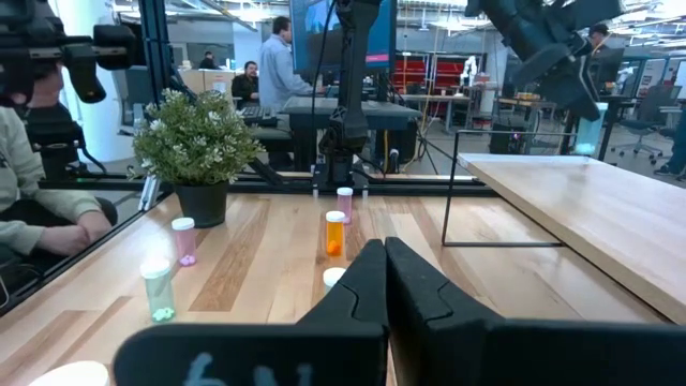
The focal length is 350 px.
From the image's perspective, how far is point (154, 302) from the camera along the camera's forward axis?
37.1 cm

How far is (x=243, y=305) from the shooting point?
1.332 feet

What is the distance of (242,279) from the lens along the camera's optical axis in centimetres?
45.7

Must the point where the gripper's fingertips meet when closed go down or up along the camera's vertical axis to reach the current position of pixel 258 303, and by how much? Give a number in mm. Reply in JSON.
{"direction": "down", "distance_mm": 109}

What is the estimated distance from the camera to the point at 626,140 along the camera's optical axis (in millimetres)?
4592

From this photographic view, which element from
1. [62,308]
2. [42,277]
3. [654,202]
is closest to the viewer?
[654,202]

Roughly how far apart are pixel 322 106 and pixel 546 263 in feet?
3.04

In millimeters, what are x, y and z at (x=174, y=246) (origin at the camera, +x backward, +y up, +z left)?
(-539, -79, 275)

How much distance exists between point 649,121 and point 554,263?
4.75 m

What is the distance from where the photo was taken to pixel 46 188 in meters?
0.77

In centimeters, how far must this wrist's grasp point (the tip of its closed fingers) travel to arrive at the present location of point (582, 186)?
35.5

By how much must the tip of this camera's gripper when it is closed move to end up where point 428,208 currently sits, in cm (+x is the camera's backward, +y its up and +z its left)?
(-62.3, -0.9, -15.2)

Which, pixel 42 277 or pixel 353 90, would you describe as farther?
pixel 353 90

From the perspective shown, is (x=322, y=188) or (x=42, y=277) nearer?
(x=42, y=277)

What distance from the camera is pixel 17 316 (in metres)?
0.37

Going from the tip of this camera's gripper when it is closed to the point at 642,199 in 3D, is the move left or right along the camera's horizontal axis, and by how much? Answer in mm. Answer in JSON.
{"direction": "right", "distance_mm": 269}

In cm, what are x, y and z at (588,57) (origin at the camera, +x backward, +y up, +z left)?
(-39.4, 15.8, -27.2)

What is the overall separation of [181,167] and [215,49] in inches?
162.15

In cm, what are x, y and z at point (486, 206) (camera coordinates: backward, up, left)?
(-74.5, -2.3, -28.9)

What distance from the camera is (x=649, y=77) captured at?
3.90 m

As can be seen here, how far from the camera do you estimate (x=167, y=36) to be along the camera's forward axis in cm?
69.9

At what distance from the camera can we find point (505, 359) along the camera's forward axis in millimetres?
37

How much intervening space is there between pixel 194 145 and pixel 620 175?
1.874 ft

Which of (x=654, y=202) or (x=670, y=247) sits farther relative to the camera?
(x=654, y=202)

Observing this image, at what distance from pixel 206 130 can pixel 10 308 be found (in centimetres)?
31.1

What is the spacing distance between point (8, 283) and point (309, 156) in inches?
36.51

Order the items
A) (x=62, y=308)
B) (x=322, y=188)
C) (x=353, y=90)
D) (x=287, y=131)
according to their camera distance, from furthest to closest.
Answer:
(x=287, y=131) > (x=322, y=188) > (x=353, y=90) > (x=62, y=308)
